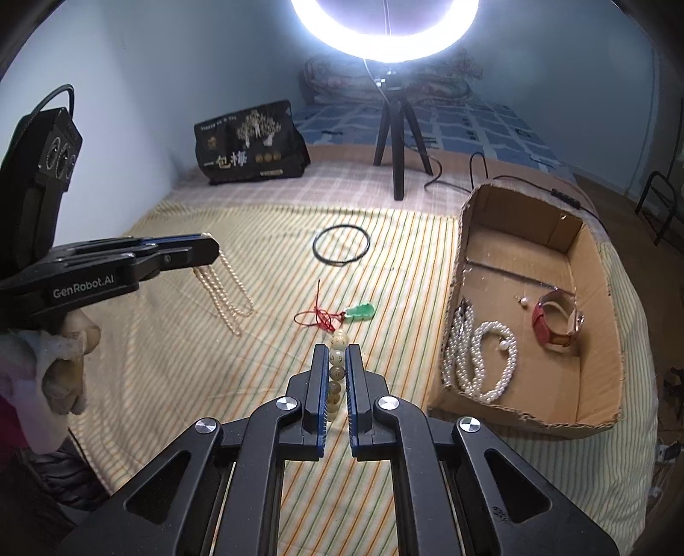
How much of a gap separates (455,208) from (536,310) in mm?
201

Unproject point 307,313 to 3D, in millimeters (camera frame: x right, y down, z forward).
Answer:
(-29, 30, 263)

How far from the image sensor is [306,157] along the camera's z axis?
48.4 cm

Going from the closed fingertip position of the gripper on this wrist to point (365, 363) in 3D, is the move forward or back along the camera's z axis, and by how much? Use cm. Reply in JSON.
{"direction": "forward", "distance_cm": 9.0}

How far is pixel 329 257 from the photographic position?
31.3 cm

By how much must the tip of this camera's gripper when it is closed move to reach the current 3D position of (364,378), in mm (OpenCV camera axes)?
(10, -1, -35)

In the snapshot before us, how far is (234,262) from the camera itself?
0.331 metres

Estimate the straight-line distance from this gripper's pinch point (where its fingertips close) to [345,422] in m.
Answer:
0.096

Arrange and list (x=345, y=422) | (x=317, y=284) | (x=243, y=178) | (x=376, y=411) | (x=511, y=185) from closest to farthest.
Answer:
(x=376, y=411), (x=345, y=422), (x=317, y=284), (x=511, y=185), (x=243, y=178)

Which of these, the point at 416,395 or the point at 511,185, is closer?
the point at 416,395

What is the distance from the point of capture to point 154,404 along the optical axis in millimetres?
211

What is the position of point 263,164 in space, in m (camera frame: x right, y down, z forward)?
(-0.141, -0.231, 0.457)

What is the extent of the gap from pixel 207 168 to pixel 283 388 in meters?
0.490

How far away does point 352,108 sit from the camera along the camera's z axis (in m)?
0.864

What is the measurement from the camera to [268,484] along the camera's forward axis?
0.047 meters

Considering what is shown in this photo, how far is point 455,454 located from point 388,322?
0.183m

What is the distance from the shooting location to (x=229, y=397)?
215 mm

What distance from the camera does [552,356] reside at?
0.597 feet

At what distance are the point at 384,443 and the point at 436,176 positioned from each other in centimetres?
45.5

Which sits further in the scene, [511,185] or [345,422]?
[511,185]

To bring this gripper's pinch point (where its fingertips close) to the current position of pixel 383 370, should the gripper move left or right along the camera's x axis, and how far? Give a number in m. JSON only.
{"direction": "right", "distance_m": 0.039}

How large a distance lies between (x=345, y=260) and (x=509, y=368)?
0.690 ft

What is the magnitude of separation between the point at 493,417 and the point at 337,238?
263 millimetres

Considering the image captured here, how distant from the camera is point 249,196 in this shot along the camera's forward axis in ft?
1.455

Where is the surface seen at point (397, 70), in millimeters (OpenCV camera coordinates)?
(90, -315, 286)

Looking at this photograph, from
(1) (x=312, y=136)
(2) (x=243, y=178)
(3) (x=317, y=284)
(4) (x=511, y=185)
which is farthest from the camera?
(1) (x=312, y=136)

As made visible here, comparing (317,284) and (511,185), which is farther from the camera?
(511,185)
